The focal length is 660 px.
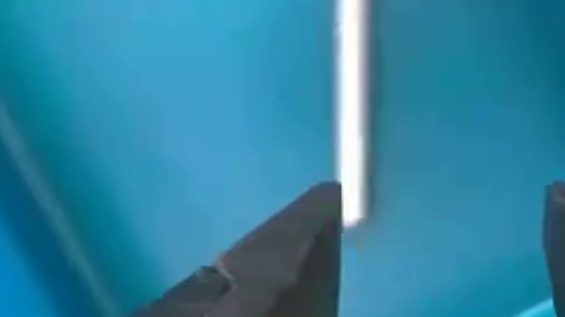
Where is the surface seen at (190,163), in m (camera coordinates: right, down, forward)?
(-0.026, 0.001, 0.204)

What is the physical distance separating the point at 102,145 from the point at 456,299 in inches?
4.54

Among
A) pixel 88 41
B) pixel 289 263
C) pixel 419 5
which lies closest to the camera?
pixel 289 263

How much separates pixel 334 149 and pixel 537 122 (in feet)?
0.197

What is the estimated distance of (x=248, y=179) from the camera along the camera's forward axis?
20.2 centimetres

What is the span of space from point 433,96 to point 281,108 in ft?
0.147

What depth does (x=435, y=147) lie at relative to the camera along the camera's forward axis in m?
0.189

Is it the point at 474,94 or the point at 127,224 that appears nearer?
the point at 474,94

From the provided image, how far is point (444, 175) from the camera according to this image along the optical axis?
190mm

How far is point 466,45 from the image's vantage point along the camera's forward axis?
0.597 feet

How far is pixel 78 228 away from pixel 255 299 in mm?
158

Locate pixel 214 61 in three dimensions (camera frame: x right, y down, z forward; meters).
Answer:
(-0.019, -0.029, 0.197)

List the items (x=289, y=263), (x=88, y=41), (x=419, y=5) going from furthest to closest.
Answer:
(x=88, y=41), (x=419, y=5), (x=289, y=263)

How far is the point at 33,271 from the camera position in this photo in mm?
207

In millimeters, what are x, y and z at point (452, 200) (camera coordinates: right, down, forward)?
(50, 12, 190)

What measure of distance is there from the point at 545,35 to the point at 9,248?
164 mm

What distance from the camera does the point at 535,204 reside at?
18.6 centimetres

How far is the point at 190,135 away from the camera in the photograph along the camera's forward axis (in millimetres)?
203

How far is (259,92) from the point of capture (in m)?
0.196

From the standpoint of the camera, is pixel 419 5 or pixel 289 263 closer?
pixel 289 263

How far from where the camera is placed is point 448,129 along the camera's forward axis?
18.7 centimetres

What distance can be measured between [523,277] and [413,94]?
0.064 metres

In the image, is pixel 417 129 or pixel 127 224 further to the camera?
pixel 127 224
